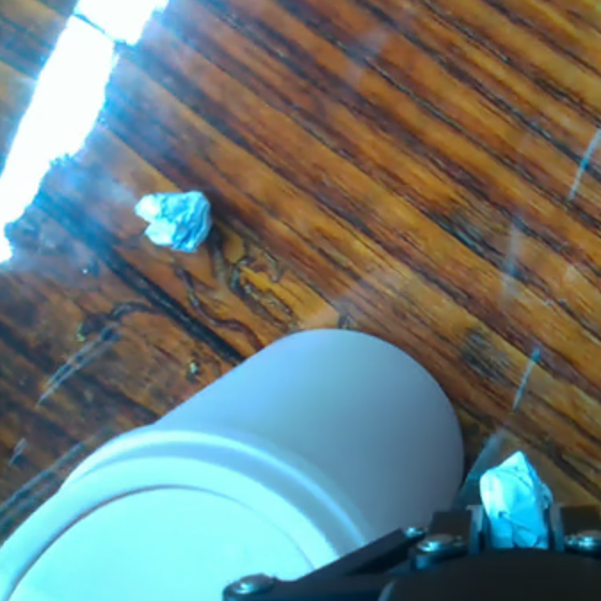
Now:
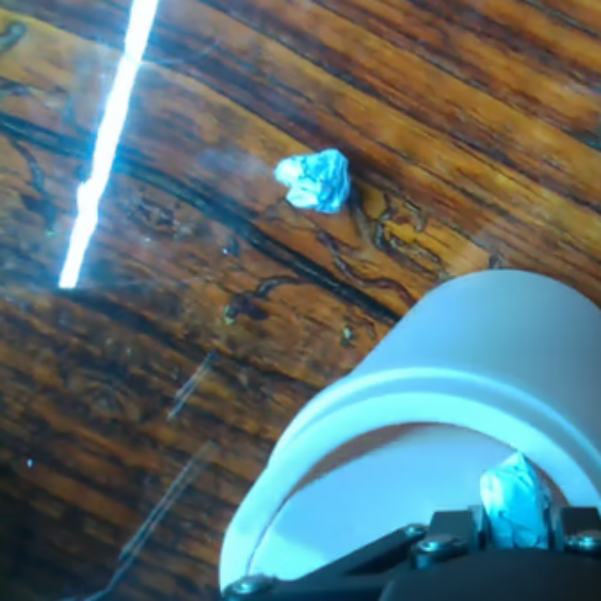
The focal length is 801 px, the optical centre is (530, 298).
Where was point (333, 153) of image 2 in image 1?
[196, 196]
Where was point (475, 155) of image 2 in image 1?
[336, 219]
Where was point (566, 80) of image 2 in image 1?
[428, 166]
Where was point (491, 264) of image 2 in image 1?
[340, 323]
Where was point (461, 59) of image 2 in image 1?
[332, 129]
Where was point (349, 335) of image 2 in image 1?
[194, 370]
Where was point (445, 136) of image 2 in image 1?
[309, 196]
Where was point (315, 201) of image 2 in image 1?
[170, 241]
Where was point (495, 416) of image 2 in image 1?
[262, 494]
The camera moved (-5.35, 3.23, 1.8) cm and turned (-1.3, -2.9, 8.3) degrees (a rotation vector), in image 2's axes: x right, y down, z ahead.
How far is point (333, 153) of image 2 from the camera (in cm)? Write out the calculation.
In image 1: (196, 196)
Lens distortion: small
Without the rotation = (196, 196) rotated by (1.3, 2.9, -8.3) degrees = (230, 225)
Shift in x = 230 - 333 = -103 px
Pixels from centre = 230 - 530 = -300 px
Depth = (focal length * move right - pixels from centre * move ahead) / shift = (801 * (-5.35) - (-300) * 1.8) / (-103) = (-4285.35 - (-540)) / (-103) = -3745.35 / (-103) = 36.4 cm
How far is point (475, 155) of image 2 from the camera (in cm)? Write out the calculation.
In image 1: (336, 219)
Lens distortion: small
Without the rotation = (336, 219) rotated by (1.3, 2.9, -8.3) degrees = (367, 227)
Shift in x = 367 - 475 = -108 px
Pixels from centre = 367 - 530 = -163 px
Depth = (focal length * move right - pixels from centre * move ahead) / shift = (801 * (-5.35) - (-163) * 1.8) / (-108) = (-4285.35 - (-293.4)) / (-108) = -3991.95 / (-108) = 37.0 cm
